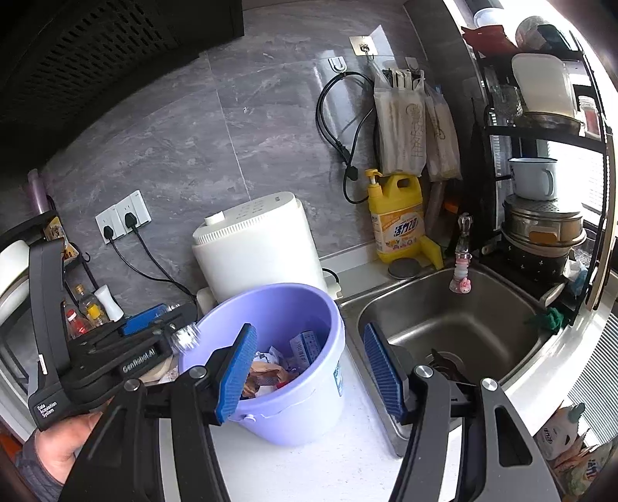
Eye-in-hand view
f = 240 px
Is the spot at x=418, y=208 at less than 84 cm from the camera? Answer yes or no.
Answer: yes
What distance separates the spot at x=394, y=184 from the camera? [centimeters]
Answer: 51.0 cm
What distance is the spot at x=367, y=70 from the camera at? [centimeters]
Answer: 43.3 cm
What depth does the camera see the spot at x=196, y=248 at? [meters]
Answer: 0.339 m
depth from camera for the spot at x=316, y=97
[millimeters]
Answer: 456 mm
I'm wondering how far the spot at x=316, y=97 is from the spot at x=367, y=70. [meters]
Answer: 0.159 m
